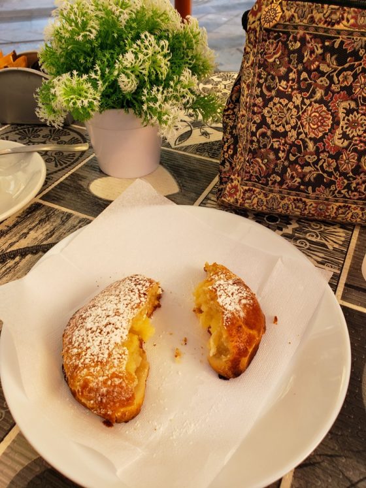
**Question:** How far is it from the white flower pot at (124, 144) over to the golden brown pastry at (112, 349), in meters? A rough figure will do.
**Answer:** 0.24 meters.

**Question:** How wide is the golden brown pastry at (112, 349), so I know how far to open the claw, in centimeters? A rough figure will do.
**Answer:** 6 centimeters.

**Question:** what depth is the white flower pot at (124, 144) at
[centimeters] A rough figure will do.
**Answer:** 58 centimeters.

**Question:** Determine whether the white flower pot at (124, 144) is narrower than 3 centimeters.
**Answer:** No.

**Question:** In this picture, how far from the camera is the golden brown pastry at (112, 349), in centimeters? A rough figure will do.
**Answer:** 40 centimeters.

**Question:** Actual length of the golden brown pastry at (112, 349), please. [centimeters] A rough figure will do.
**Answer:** 10 centimeters.

